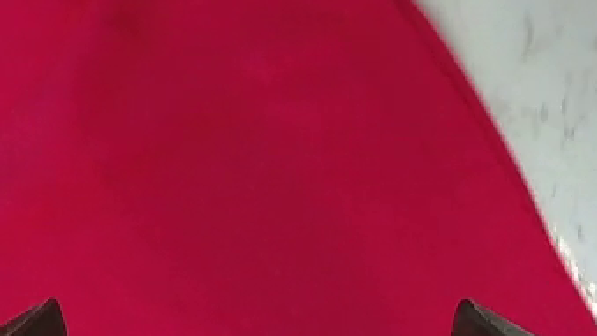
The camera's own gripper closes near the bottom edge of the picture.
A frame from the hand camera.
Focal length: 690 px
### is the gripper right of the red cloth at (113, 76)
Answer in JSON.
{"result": true}

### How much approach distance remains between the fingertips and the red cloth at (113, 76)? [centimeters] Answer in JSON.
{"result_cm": 18.3}

